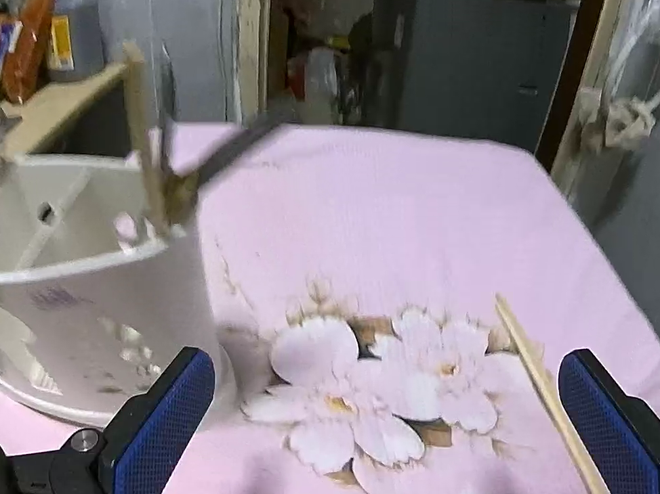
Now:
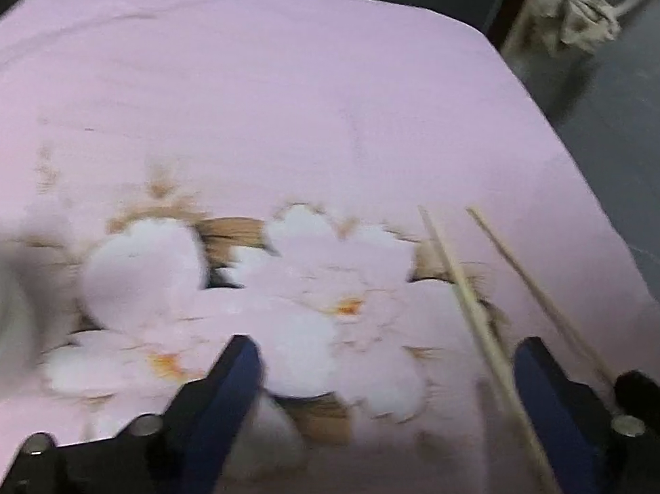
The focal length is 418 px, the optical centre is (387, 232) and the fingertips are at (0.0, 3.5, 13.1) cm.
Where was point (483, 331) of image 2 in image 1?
[538, 381]
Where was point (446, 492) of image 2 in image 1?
[511, 476]
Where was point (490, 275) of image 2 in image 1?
[542, 347]
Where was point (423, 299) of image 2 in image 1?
[495, 364]
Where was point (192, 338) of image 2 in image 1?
[351, 388]
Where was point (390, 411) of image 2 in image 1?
[475, 428]
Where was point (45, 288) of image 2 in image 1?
[244, 359]
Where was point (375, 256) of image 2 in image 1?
[462, 339]
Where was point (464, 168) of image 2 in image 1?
[523, 276]
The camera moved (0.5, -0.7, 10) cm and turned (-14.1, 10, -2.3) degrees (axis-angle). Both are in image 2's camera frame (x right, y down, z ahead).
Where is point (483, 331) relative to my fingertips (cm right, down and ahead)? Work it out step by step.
Same point in image 1: (538, 381)
Lens distortion: too large to triangulate
Estimated depth ≈ 16.9 cm
Right of the camera ≈ 4.0 cm
Down from the camera ≈ 4.2 cm
Offset = (right, down, depth) - fingertips = (4.0, 4.2, 16.9) - (0.0, 3.5, 13.1) = (4.0, 0.7, 3.8) cm
If I closed now, would that point be between the fingertips? no
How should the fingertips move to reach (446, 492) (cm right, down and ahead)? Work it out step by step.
Same point in image 1: (511, 476)
Lens distortion: too large to triangulate
Estimated depth ≈ 11.9 cm
Right of the camera ≈ 2.0 cm
Down from the camera ≈ 8.7 cm
Offset = (right, down, depth) - fingertips = (2.0, 8.7, 11.9) - (0.0, 3.5, 13.1) = (2.0, 5.2, -1.2) cm
If I closed now, would that point be between the fingertips? no
